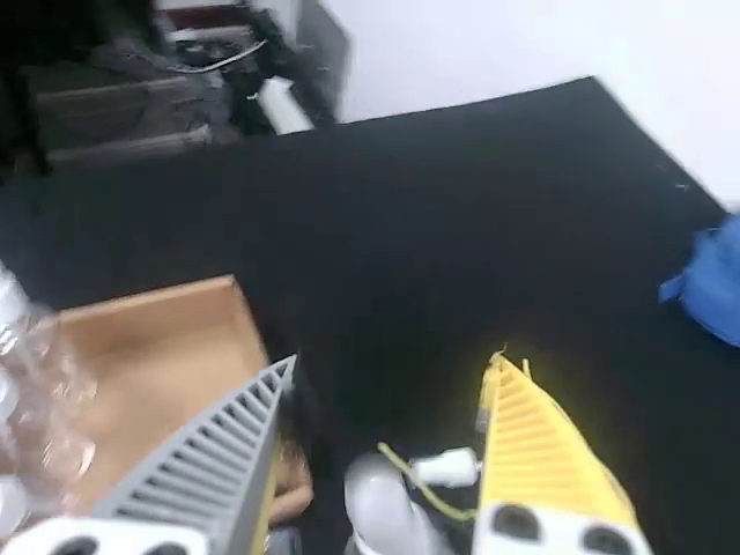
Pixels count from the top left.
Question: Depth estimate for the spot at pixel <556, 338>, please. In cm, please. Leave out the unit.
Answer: 47.0

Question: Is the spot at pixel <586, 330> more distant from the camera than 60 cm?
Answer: Nope.

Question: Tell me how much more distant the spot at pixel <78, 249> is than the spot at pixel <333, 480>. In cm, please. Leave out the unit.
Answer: 8.3

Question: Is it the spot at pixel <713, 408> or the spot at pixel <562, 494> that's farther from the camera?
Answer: spot at pixel <713, 408>

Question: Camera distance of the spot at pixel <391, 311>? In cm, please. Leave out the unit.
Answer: 46.5

